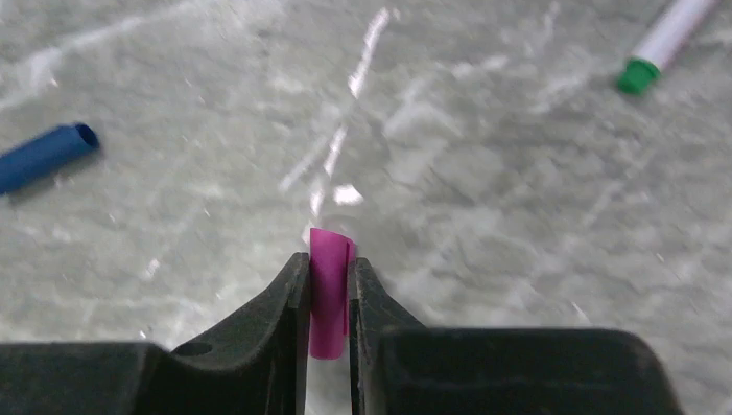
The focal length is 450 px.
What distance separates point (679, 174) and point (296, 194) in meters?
0.13

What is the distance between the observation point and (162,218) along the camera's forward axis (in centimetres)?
15.8

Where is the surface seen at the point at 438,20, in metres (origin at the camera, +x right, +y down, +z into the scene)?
(0.024, -0.063, 0.153)

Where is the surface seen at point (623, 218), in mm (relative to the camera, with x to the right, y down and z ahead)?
(84, 4, 150)

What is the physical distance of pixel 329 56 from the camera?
155 millimetres

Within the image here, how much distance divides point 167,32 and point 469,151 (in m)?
0.11

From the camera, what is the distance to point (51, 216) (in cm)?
16.0

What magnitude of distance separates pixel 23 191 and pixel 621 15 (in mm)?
217

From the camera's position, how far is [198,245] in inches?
6.19

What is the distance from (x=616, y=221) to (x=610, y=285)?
21mm

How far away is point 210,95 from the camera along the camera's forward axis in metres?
0.16

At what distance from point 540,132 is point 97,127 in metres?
0.15

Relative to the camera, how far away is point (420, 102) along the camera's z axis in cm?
15.3

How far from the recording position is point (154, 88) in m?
0.16

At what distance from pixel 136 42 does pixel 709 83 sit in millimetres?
194

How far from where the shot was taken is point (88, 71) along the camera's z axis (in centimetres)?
15.9

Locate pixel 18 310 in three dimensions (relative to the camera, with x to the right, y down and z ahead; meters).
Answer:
(-0.128, 0.038, 0.161)

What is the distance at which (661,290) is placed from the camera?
0.490 ft
